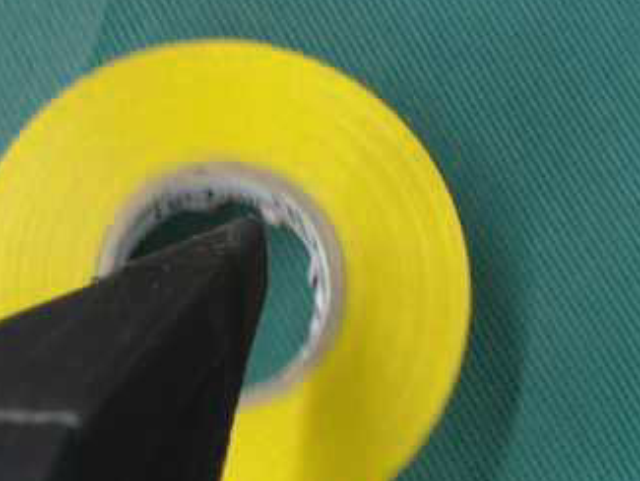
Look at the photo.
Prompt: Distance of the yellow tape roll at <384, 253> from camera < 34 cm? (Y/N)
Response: Y

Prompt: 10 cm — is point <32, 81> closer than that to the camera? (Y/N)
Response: N

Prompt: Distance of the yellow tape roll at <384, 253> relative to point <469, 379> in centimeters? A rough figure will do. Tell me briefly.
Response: Close to 3 cm.

